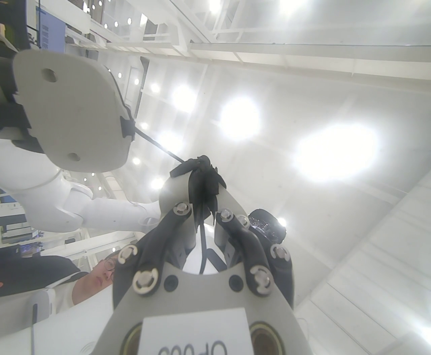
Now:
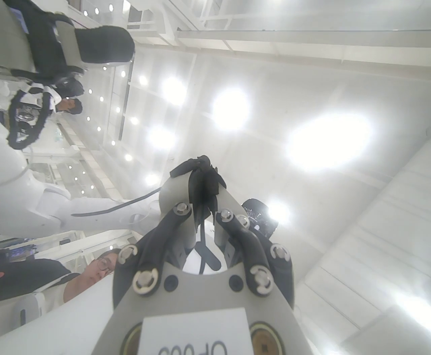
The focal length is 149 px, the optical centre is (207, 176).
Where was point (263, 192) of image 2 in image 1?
[270, 202]
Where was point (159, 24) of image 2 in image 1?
[173, 36]
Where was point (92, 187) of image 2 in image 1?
[100, 188]
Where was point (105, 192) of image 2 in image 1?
[112, 193]
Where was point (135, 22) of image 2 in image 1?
[151, 34]
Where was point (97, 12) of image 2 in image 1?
[116, 25]
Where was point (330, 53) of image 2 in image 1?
[340, 66]
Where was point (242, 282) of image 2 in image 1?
on the gripper
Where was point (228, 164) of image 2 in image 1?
[234, 171]
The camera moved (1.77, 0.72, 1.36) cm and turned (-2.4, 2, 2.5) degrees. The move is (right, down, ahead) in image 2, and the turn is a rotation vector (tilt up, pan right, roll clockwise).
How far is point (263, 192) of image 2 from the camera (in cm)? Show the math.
Match in image 1: (270, 202)
Lens distortion: small
With the camera's turn undone = (270, 202) rotated by (2.4, -2, -2.5) degrees = (265, 193)
Shift in x = 265 − 263 = 2 px, too small to triangulate
Estimated depth ≈ 456.5 cm
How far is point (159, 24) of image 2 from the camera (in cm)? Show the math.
Match in image 1: (173, 36)
Lens distortion: small
With the camera's turn undone = (173, 36) rotated by (2.4, -2, -2.5) degrees = (159, 24)
Shift in x = 159 − 159 = 0 px, too small to triangulate
Estimated depth ≈ 422.4 cm
